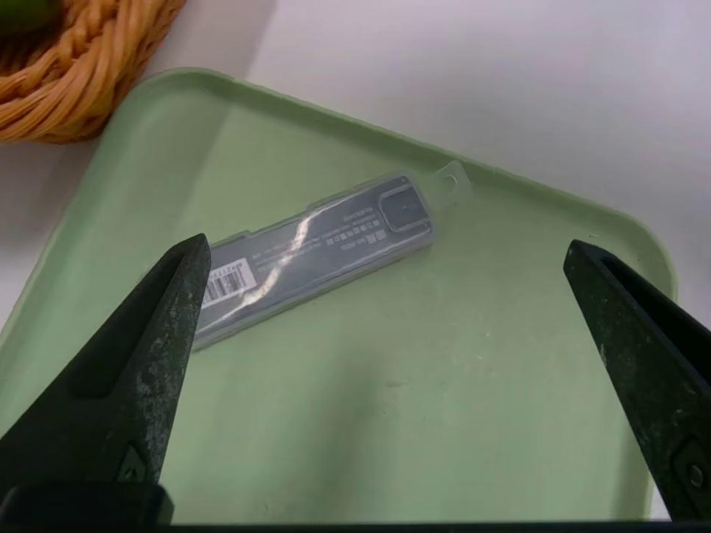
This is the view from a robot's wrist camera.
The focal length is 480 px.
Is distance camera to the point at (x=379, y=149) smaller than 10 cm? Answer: no
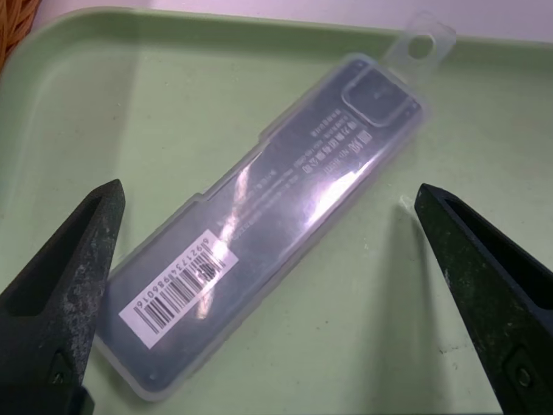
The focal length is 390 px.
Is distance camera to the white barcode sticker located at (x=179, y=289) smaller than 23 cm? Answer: yes
